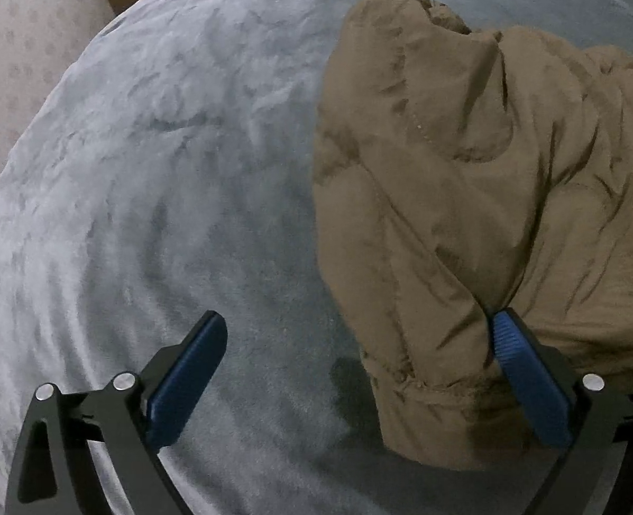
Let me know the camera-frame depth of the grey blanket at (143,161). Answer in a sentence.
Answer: Its depth is about 24.7 centimetres.
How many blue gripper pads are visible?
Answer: There are two blue gripper pads.
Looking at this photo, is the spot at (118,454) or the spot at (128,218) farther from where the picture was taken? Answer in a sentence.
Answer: The spot at (128,218) is further.
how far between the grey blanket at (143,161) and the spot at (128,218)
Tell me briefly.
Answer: approx 6.0 centimetres
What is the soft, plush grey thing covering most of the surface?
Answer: A grey blanket
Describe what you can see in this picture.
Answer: A brown piece of clothing lies crumpled on a soft grey blanket. Two dark gripper fingers with blue pads reach in from the bottom, and the right one is against the fabric. A pale, patterned surface shows in the top left corner.
